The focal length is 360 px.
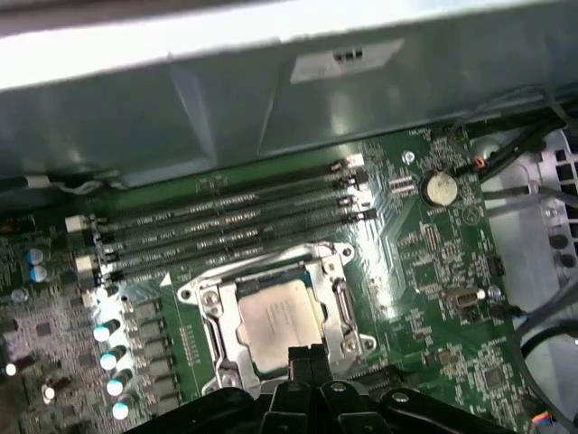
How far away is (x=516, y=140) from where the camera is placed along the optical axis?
0.239 meters

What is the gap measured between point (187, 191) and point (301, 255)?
0.073 meters

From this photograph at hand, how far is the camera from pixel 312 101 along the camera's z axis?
5.09 inches

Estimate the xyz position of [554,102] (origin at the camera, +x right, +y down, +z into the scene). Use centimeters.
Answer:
(15.4, -6.8, 20.4)

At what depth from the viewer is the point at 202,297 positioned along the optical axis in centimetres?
19.2

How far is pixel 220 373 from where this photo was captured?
0.195m

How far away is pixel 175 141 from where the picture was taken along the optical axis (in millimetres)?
140

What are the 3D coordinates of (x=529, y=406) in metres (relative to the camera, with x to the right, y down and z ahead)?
(0.153, 0.117, 0.224)

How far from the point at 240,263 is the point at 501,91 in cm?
16.5

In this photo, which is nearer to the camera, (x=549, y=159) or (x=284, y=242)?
(x=284, y=242)

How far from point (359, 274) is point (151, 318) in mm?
120

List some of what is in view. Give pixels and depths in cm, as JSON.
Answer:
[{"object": "cpu cover", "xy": [209, 312], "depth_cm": 19.7}]

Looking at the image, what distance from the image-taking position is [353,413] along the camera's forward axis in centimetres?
9.3

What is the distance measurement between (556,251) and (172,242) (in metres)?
0.257

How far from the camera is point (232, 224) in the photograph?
201 mm

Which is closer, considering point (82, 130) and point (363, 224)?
point (82, 130)

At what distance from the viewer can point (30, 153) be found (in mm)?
119

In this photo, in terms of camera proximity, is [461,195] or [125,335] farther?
[461,195]
